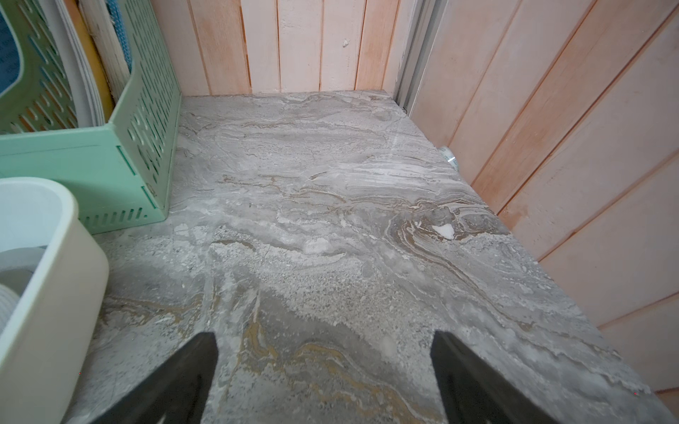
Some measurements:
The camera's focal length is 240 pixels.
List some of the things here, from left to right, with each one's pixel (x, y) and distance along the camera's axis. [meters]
- book: [85, 113], 0.180 m
- book: [90, 65], 0.174 m
- book: [96, 15], 0.180 m
- book: [115, 14], 0.195 m
- green plastic basket: [118, 172], 0.181 m

